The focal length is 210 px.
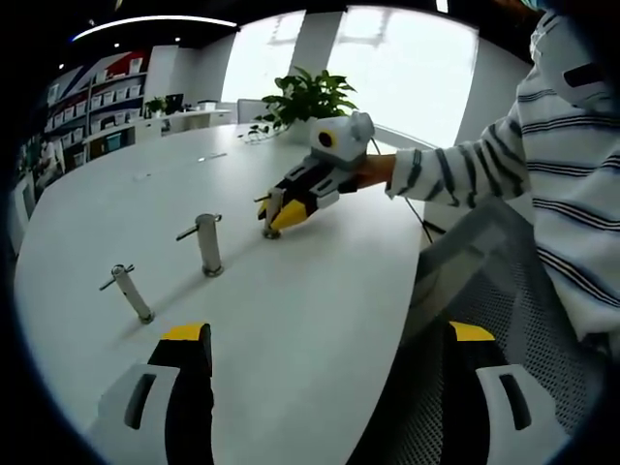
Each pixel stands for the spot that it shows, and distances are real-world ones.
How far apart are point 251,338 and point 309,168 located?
237 millimetres

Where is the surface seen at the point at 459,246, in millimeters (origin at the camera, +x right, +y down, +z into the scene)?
(204, 14, 260)

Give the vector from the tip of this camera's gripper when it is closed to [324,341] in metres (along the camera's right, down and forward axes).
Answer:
(-0.003, 0.034, 0.051)

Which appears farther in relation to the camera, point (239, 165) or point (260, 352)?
point (239, 165)

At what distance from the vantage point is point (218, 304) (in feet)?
0.555

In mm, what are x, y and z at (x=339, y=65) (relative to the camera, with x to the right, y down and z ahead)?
(200, -2187, 1919)

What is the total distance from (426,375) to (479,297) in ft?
0.344

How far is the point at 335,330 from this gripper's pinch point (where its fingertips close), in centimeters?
6.9

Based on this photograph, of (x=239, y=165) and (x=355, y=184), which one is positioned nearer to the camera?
(x=355, y=184)

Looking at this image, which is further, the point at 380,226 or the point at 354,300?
the point at 380,226

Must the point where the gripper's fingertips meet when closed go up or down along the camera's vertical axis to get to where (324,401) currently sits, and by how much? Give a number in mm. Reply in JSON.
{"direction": "down", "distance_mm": 68}

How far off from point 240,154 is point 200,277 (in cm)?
48.4

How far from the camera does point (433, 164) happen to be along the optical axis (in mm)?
300

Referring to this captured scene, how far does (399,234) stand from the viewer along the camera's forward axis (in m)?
0.351

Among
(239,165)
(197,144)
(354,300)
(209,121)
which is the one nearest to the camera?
(354,300)

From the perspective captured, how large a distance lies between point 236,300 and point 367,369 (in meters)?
0.137

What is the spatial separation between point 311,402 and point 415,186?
340 mm

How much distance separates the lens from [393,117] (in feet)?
6.564

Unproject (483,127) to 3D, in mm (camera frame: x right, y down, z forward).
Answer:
(1730, -1191, 1463)

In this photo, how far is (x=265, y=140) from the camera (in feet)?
2.498

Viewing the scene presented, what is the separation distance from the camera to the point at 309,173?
290 mm

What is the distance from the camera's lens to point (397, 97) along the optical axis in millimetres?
1851

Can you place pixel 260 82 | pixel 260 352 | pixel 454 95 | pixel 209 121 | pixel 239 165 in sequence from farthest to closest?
1. pixel 260 82
2. pixel 209 121
3. pixel 454 95
4. pixel 239 165
5. pixel 260 352

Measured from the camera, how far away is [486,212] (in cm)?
22.7

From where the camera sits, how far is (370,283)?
23.8 cm

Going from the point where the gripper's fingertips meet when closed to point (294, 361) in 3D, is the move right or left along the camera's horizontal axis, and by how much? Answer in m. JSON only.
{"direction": "left", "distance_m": 0.027}

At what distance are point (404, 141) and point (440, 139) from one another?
0.434m
